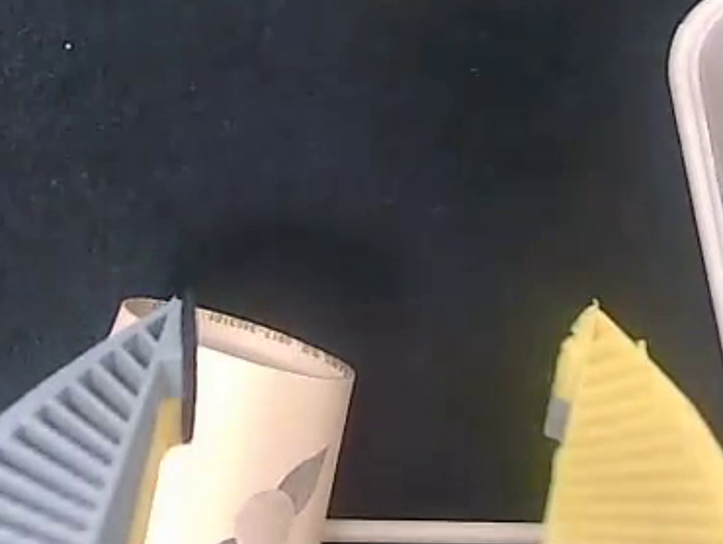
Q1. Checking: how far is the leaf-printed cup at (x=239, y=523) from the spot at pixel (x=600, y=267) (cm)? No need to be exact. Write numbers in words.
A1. Eleven centimetres

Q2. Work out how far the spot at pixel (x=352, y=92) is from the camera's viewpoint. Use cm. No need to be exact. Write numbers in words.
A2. Twenty-one centimetres

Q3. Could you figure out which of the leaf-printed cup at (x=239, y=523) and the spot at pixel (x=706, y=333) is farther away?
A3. The spot at pixel (x=706, y=333)

